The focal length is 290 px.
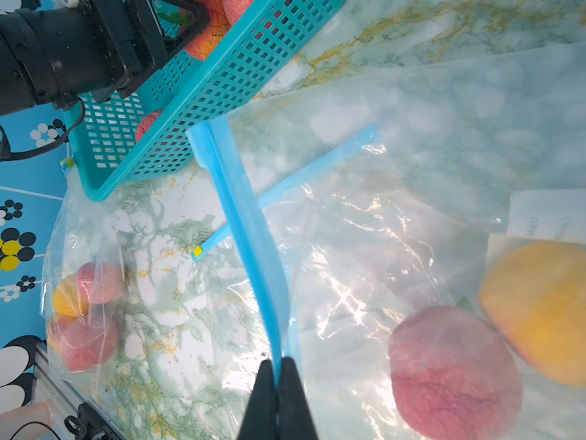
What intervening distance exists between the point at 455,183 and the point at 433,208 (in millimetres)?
23

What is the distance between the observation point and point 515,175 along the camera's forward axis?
0.717 feet

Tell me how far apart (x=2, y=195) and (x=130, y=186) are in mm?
294

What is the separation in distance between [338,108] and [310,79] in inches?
1.72

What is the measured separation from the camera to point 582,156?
204 millimetres

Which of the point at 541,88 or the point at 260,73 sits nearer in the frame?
the point at 541,88

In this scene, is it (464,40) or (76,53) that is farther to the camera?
(464,40)

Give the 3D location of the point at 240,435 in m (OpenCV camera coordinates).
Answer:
(-0.012, 0.044, 0.065)

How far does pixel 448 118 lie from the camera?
0.24 m

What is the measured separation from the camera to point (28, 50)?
176 millimetres

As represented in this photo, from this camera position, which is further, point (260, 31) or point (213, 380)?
point (213, 380)

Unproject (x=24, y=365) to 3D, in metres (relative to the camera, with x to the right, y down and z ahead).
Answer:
(-0.563, 0.282, 0.561)

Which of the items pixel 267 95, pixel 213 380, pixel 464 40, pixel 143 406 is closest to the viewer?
pixel 464 40

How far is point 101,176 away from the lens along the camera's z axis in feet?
0.99

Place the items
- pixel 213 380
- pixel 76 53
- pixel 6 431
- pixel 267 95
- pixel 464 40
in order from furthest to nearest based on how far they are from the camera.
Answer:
pixel 6 431 > pixel 213 380 > pixel 267 95 > pixel 464 40 > pixel 76 53

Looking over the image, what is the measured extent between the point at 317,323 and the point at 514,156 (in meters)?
0.20

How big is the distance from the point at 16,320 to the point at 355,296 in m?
0.68

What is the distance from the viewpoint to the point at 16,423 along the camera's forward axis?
1.626ft

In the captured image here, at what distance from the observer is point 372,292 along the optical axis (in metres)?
0.26

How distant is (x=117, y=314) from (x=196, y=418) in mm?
185

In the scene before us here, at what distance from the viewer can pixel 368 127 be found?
0.26m

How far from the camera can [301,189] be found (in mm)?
291

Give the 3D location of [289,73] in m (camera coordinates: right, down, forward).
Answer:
(-0.004, -0.142, 0.298)
